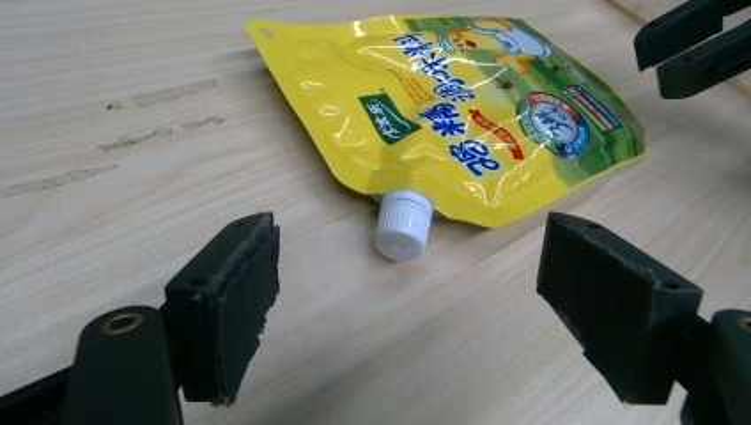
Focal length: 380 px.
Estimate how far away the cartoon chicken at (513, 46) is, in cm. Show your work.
Physical size: about 5.9 cm
Opposite edges: (456, 30), (548, 57)
Size in the image = sqrt((548 - 456)^2 + (57 - 30)^2) = 96 px
Depth = focal length * physical size / size in the image = 380 * 5.9 / 96 = 23.4 cm
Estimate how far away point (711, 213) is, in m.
0.22
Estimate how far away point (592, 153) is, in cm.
20.2
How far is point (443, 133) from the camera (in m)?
0.19
